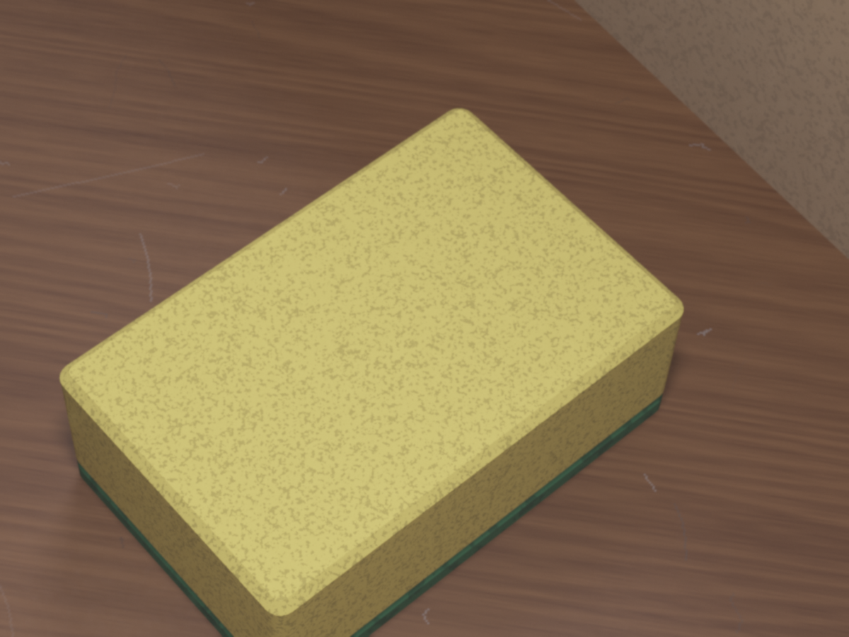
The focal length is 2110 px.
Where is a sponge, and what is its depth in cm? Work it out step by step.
Position in the image: (371, 388)
Edges: (149, 554), (584, 215)
Size in the image = sqrt((584 - 149)^2 + (554 - 215)^2) = 551 px
Physical size: about 11.5 cm
Depth = focal length * physical size / size in the image = 2110 * 11.5 / 551 = 44.0 cm
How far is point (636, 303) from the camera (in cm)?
43.0
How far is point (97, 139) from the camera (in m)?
0.50
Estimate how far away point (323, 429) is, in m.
0.41
